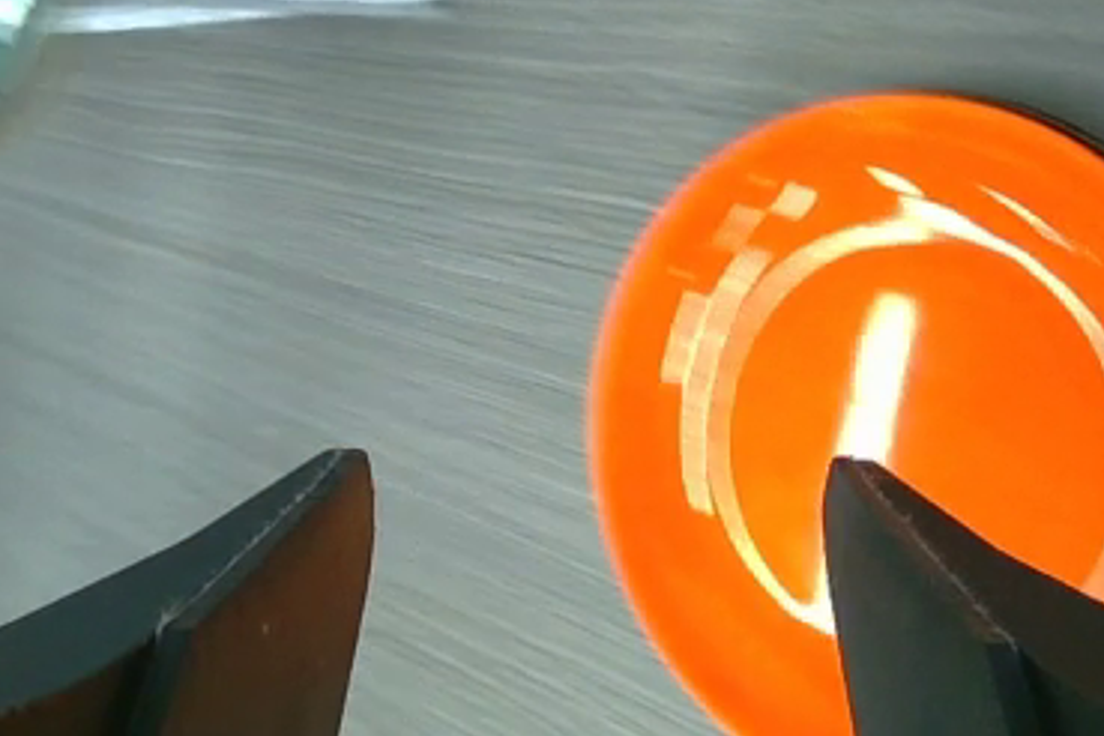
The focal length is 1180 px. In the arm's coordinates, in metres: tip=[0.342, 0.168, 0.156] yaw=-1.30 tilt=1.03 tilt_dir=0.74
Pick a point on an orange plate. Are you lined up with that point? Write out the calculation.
Orange plate: pixel (925, 288)
Going straight down, the gripper lands at: (959, 419)
Offset right in the image ≈ -0.007 m
Offset up in the image ≈ 0.028 m
Image right, in the arm's axes = (cos(yaw), sin(yaw)) = (cos(-1.30), sin(-1.30)) = (0.267, -0.964)
Image up, in the arm's axes = (-sin(yaw), cos(yaw)) = (0.964, 0.267)
Move = offset right × image right + offset up × image up = -0.007 × (0.267, -0.964) + 0.028 × (0.964, 0.267) = (0.025, 0.014) m
Goal = tip + move = (0.342, 0.168) + (0.025, 0.014) = (0.367, 0.182) m
Length of the move = √(0.025² + 0.014²) = 0.029 m
Lined up (within 0.02 m)? 0.029 ≥ 0.02, so no
